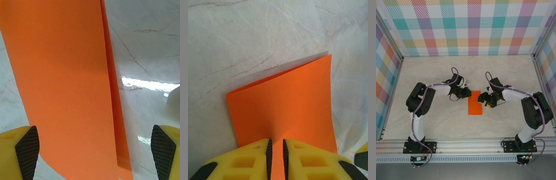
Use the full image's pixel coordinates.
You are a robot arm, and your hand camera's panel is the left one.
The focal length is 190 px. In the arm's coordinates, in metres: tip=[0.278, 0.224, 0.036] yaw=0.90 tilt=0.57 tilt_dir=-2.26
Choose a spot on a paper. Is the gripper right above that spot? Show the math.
Paper: pixel (59, 66)
Where the gripper would land: (120, 103)
Offset right in the picture: about -0.044 m
Offset up in the picture: about 0.014 m
Picture right, in the arm's axes = (cos(yaw), sin(yaw)) = (cos(0.90), sin(0.90)) = (0.622, 0.783)
Picture up, in the arm's axes = (-sin(yaw), cos(yaw)) = (-0.783, 0.622)
Move = offset right * picture right + offset up * picture up = -0.044 * (0.622, 0.783) + 0.014 * (-0.783, 0.622) = (-0.038, -0.026) m
New position = tip + move = (0.278, 0.224) + (-0.038, -0.026) = (0.240, 0.198) m
Distance to move = sqrt((-0.038)^2 + (-0.026)^2) = 0.046 m
Lined up (within 0.02 m)? 0.046 >= 0.02, so no
